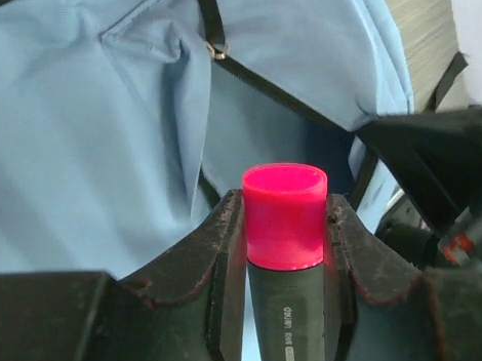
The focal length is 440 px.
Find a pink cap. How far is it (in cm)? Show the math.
Pixel: (284, 188)
Edges: (284, 164), (284, 270)
Apparent size = 270 − 164 = 106 px
True size ≈ 3.4 cm
Depth = focal length × true size ÷ apparent size = 440 × 3.4 ÷ 106 = 14.1 cm
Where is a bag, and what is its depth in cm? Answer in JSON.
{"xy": [130, 48], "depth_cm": 24.4}
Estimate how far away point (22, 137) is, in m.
0.214
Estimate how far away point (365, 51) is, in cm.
27.2
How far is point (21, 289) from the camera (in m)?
0.034
